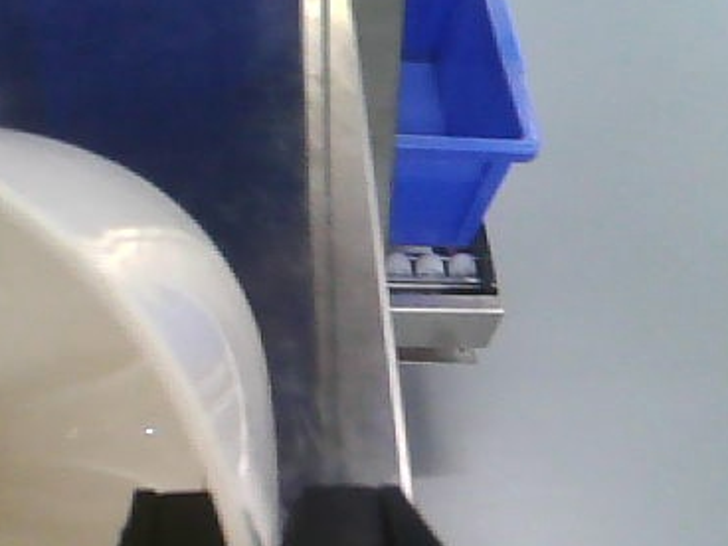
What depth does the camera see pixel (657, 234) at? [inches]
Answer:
57.5 inches
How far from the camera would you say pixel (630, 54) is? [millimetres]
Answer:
1705 millimetres
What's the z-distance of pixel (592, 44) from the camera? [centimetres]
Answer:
171.5 centimetres
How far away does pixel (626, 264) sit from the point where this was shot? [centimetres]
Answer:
142.5 centimetres
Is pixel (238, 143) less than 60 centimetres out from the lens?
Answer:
yes
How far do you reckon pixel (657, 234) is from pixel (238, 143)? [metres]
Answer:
1.162 metres
